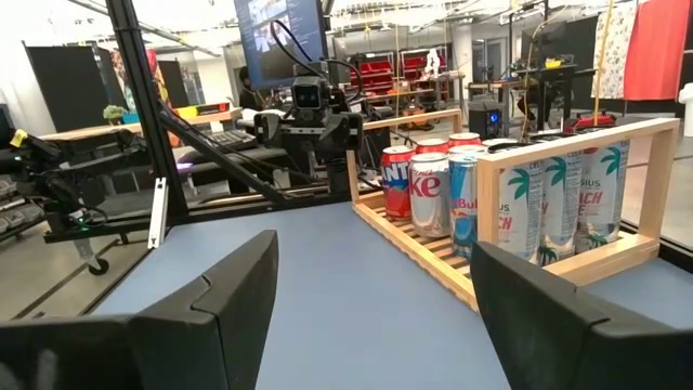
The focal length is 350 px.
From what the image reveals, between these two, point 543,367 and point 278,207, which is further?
point 278,207

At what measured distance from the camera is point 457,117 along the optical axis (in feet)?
2.38

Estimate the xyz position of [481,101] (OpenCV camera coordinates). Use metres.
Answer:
(1.882, -1.375, 5.103)

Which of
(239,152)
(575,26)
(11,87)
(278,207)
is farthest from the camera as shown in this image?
(575,26)

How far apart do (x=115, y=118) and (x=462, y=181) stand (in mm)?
3200

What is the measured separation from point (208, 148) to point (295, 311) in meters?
0.46

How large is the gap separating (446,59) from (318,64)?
4937 millimetres

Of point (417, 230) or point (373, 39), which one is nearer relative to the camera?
point (417, 230)

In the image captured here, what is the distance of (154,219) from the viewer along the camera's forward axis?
66.9 centimetres

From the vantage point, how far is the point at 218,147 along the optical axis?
29.41 inches

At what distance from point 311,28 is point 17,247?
161.55 inches

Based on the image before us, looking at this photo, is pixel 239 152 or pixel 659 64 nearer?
pixel 239 152

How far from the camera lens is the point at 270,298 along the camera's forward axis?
89mm

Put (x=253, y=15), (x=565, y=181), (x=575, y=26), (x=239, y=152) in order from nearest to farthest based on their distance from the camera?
(x=565, y=181), (x=239, y=152), (x=253, y=15), (x=575, y=26)

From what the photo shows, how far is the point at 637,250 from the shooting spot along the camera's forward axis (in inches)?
16.17

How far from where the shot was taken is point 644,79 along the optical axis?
4.95 m

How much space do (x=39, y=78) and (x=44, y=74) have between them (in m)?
0.05

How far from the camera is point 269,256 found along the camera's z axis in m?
0.08

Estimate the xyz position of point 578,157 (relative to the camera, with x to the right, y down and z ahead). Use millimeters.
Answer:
(238, -41, 367)

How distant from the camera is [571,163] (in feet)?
1.21

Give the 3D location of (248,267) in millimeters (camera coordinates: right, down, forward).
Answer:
(-21, 15, 73)

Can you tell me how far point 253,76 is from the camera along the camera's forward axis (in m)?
1.58

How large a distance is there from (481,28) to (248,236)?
539.7 centimetres
